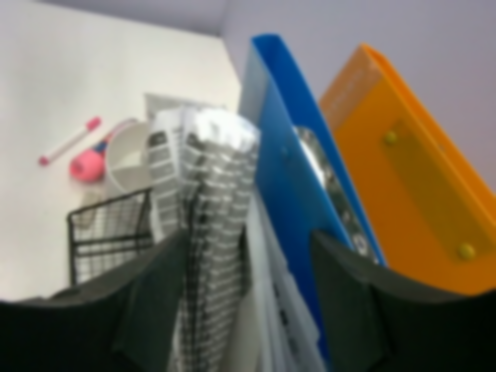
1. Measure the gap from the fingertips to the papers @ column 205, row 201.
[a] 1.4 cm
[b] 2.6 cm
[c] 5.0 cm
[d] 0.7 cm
b
